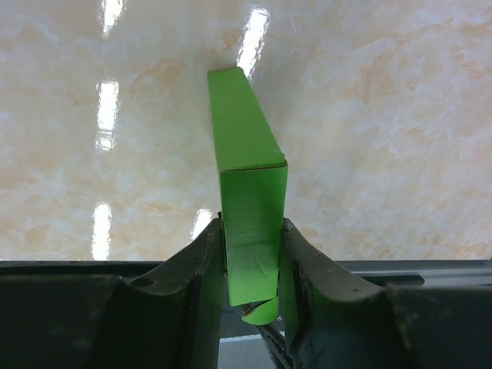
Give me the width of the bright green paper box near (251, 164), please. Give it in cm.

About 2.4cm.

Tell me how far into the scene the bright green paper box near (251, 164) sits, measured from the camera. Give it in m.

About 0.106m.

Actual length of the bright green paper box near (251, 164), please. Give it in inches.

About 5.4in.

